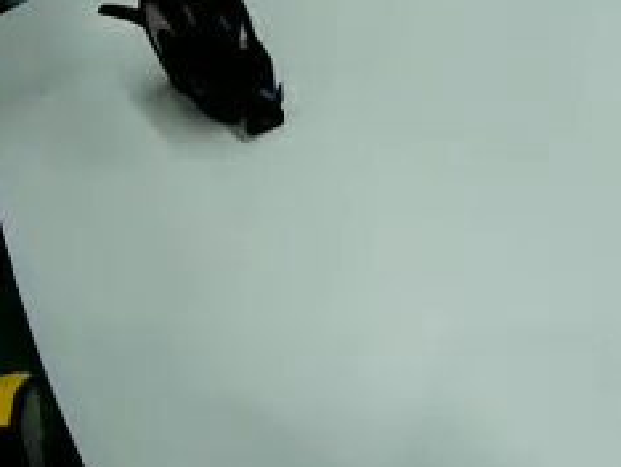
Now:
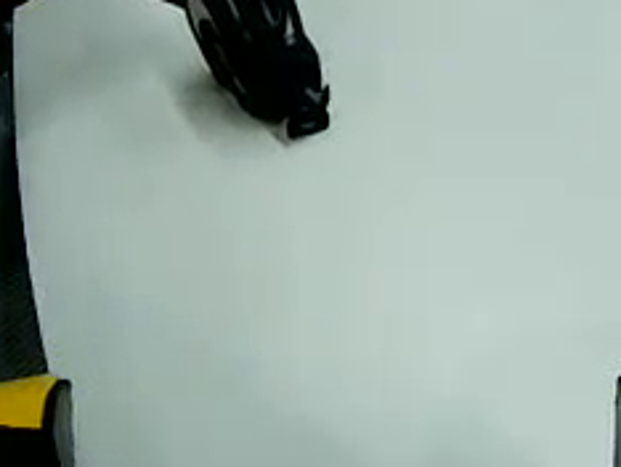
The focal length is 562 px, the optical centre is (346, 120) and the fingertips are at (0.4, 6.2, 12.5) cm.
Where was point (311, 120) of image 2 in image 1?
[268, 117]
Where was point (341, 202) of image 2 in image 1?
[302, 201]
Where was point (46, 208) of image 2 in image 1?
[20, 218]
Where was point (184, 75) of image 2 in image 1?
[142, 84]
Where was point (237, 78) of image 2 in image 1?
[196, 83]
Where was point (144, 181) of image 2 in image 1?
[108, 188]
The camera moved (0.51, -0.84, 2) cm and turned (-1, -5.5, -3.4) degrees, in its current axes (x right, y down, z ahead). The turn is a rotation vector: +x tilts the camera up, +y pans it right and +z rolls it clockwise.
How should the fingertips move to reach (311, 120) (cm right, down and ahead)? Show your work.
Match in image 1: (268, 117)
Lens distortion: small
Without the rotation = (268, 117) rotated by (1, 5.5, 3.4) degrees = (323, 104)
Shift in y = 104 - 120 = -16 px
Pixels from centre = 104 - 120 = -16 px
Depth = (focal length × move down - pixels from centre × move ahead) / shift = (562 × (-0.84) - (-16) × 2) / (-16) = (-472.08 - (-32)) / (-16) = -440.08 / (-16) = 27.5 cm
Right of the camera = (x - centre x) × depth / focal length = (311 - 346) × 27.5 / 562 = -1.7 cm
Down from the camera = (y - centre y) × depth / focal length = (120 - 120) × 27.5 / 562 = 0.0 cm
From the fingertips = (right, down, depth) - fingertips = (-1.7, 0.0, 27.5) - (0.4, 6.2, 12.5) = (-2.1, -6.2, 15.0) cm
Would closing now pinch that exact spot? no
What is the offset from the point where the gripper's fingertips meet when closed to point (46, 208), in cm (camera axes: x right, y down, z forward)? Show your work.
Match in image 1: (20, 218)
Lens distortion: too large to triangulate
Estimated depth ≈ 27.1 cm
Right of the camera ≈ -16.2 cm
Down from the camera ≈ 4.8 cm
From the fingertips = (right, down, depth) - fingertips = (-16.2, 4.8, 27.1) - (0.4, 6.2, 12.5) = (-16.6, -1.4, 14.6) cm
Would closing now pinch that exact spot? no
